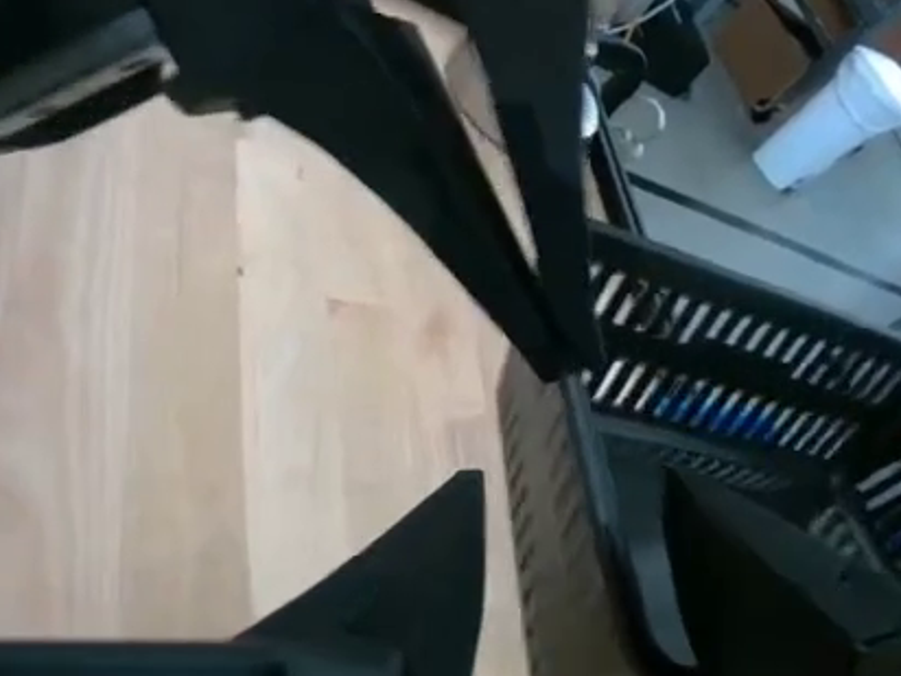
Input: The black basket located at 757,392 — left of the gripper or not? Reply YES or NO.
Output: NO
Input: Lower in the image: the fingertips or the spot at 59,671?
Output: the spot at 59,671
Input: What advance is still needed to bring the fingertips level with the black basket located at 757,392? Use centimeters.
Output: 9.6
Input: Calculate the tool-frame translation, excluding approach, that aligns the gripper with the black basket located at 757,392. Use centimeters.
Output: right by 6.3, down by 2.1
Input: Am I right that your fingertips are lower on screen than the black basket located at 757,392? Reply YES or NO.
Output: YES
